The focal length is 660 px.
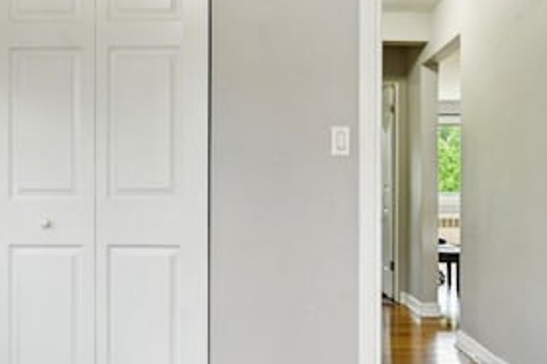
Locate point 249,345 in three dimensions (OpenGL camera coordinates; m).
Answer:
(-0.09, -0.64, -2.58)

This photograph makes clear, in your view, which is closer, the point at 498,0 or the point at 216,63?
the point at 216,63

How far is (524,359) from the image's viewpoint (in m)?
3.35

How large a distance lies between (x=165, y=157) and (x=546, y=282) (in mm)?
1878

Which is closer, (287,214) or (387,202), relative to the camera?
(287,214)

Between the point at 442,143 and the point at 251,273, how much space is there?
834 cm

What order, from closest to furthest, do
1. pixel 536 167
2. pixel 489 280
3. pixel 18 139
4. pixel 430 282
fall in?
pixel 18 139 → pixel 536 167 → pixel 489 280 → pixel 430 282

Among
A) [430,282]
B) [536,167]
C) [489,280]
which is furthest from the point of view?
[430,282]

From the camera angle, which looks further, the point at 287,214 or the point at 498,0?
the point at 498,0

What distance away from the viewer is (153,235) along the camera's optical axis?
256 cm

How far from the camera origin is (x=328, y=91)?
2.59 m

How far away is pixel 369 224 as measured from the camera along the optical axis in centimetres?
257

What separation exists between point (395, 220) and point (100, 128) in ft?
13.4

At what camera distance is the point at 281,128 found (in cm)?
258

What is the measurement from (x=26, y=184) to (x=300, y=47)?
1.20m

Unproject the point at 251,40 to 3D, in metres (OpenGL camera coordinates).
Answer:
(-0.09, 0.56, -2.57)

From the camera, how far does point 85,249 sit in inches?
101

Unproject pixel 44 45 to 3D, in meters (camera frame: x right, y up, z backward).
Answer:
(-0.90, 0.53, -2.53)

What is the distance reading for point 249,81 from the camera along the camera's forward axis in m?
2.57

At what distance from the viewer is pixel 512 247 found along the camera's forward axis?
357cm

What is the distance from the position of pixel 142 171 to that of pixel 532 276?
200cm

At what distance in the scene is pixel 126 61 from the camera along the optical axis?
254 centimetres

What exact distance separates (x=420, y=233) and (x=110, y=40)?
369 centimetres
